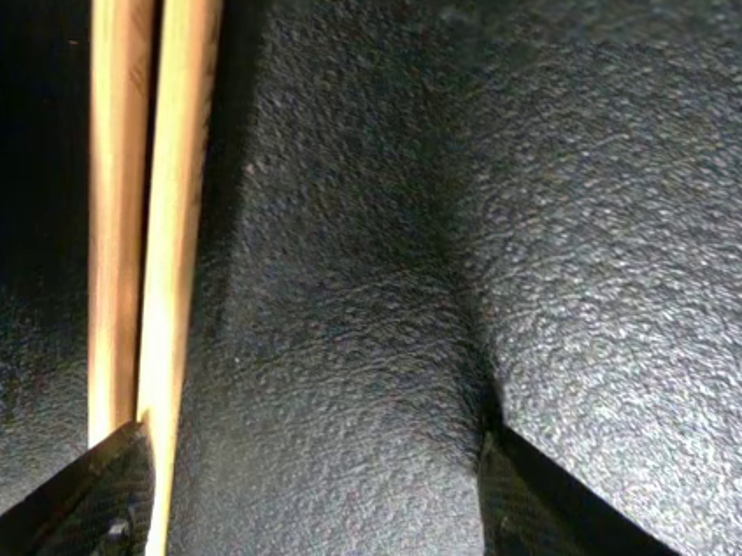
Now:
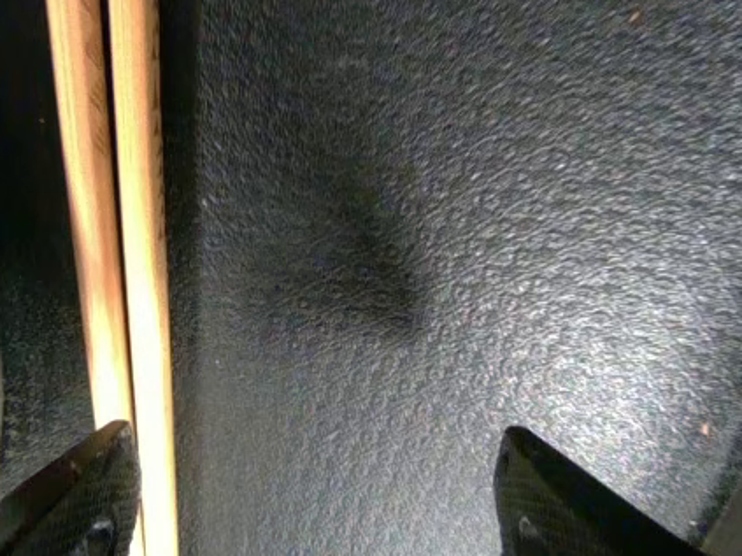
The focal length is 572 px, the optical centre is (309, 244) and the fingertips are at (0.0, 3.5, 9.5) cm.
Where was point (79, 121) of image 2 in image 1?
[117, 43]
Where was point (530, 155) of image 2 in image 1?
[668, 166]
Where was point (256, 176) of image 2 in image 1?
[317, 145]
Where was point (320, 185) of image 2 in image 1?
[393, 166]
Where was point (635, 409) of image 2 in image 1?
[740, 504]
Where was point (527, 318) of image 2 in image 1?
[622, 369]
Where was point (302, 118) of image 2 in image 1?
[385, 79]
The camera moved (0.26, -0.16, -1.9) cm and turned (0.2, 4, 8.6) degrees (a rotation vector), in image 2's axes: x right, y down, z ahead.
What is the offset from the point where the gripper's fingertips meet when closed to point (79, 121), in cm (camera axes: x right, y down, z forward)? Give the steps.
Same point in image 1: (117, 43)
Lens distortion: small
Without the rotation = (117, 43) rotated by (-0.2, -4, -8.6) degrees = (43, 74)
Parallax in y = 74 - 121 = -47 px
Pixels from centre = 74 - 244 = -170 px
Depth = (focal length · move down - pixels from centre · move ahead) / parallax = (572 · (-0.16) - (-170) · (-1.9)) / (-47) = (-91.52 - 323) / (-47) = -414.52 / (-47) = 8.8 cm
Right of the camera = (x - centre x) · depth / focal length = (79 - 309) · 8.8 / 572 = -3.5 cm
Down from the camera = (y - centre y) · depth / focal length = (121 - 244) · 8.8 / 572 = -1.9 cm
From the fingertips = (right, down, depth) - fingertips = (-3.5, -1.9, 8.8) - (0.0, 3.5, 9.5) = (-3.5, -5.4, -0.7) cm
Is that point where the fingertips would close? no
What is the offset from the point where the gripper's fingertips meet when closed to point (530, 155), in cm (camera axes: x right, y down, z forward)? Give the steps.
Same point in image 1: (668, 166)
Lens distortion: small
Without the rotation = (668, 166) rotated by (-0.2, -4, -8.6) degrees = (600, 123)
Parallax in x = 600 - 530 = 70 px
Pixels from centre = 600 - 309 = 291 px
Depth = (focal length · move right - pixels from centre · move ahead) / parallax = (572 · 0.26 - 291 · (-1.9)) / 70 = (148.72 - (-552.9)) / 70 = 701.62 / 70 = 10.0 cm
Right of the camera = (x - centre x) · depth / focal length = (530 - 309) · 10.0 / 572 = 3.9 cm
Down from the camera = (y - centre y) · depth / focal length = (155 - 244) · 10.0 / 572 = -1.6 cm
From the fingertips = (right, down, depth) - fingertips = (3.9, -1.6, 10.0) - (0.0, 3.5, 9.5) = (3.9, -5.1, 0.5) cm
Is that point where the fingertips would close? no
